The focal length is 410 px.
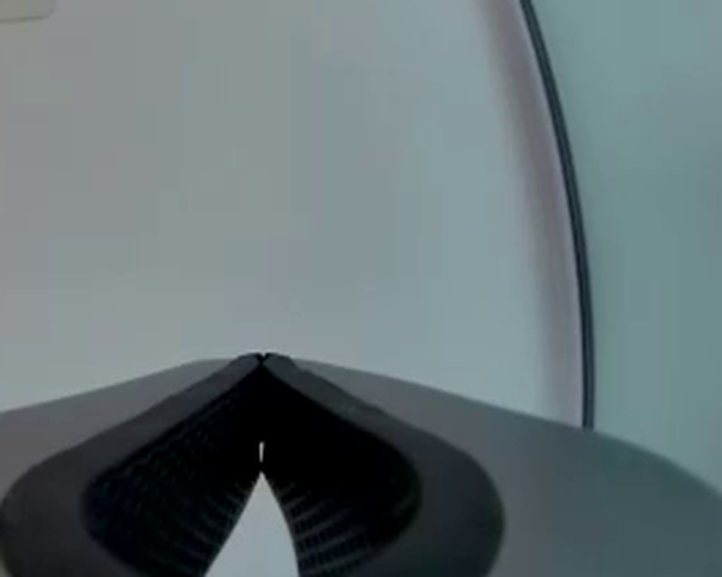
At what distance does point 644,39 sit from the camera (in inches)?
21.01

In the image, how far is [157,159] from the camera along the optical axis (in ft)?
1.654

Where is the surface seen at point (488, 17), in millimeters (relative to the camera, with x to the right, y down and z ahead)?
(285, -520, 718)

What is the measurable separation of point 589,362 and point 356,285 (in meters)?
0.506

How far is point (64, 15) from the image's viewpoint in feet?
1.299

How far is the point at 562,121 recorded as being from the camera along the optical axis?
0.719m

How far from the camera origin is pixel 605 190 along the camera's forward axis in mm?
680

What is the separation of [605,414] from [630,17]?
69.7 centimetres

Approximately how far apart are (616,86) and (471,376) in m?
0.562

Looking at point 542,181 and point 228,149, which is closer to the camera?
point 228,149

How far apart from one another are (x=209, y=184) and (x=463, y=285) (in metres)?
0.480

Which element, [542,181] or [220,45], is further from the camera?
[542,181]

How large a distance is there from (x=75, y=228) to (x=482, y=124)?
0.716 meters

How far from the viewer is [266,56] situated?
0.547 meters

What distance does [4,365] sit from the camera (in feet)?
1.497

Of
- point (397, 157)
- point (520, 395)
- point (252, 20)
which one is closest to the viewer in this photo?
point (252, 20)

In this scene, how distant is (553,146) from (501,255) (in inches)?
9.07

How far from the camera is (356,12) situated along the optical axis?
1.981ft

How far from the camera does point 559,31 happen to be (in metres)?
0.648

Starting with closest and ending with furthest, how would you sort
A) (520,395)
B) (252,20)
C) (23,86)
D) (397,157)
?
(23,86)
(252,20)
(397,157)
(520,395)

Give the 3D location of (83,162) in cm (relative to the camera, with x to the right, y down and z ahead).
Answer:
(-37.3, -15.2, 45.8)

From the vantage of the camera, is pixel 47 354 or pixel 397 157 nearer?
pixel 47 354

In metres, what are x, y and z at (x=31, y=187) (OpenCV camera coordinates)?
(-0.437, -0.110, 0.431)
